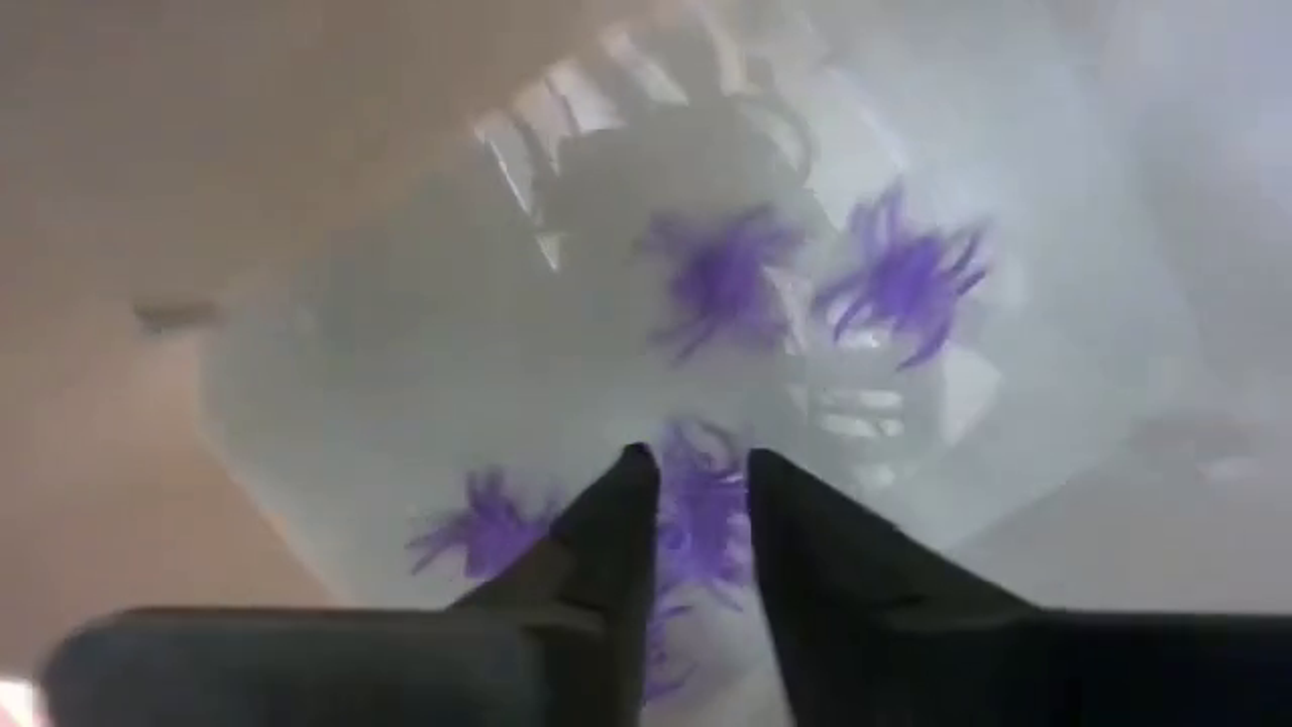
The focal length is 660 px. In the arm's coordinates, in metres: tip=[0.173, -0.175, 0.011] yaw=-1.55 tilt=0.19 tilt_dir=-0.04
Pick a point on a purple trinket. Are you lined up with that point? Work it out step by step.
Purple trinket: pixel (701, 461)
Where the gripper would land: (697, 438)
Gap right in the picture ≈ 0.001 m
Gap up in the picture ≈ -0.005 m
Picture right, in the arm's axes = (cos(yaw), sin(yaw)) = (cos(-1.55), sin(-1.55)) = (0.021, -1.000)
Picture up, in the arm's axes = (-sin(yaw), cos(yaw)) = (1.000, 0.021)
Move = gap right * picture right + gap up * picture up = 0.001 * (0.021, -1.000) + (-0.005) * (1.000, 0.021) = (-0.005, -0.001) m
New position = tip + move = (0.173, -0.175) + (-0.005, -0.001) = (0.168, -0.176) m
Length of the move = sqrt((-0.005)^2 + (-0.001)^2) = 0.005 m
Lined up (within 0.02 m)? 0.005 < 0.02, so yes
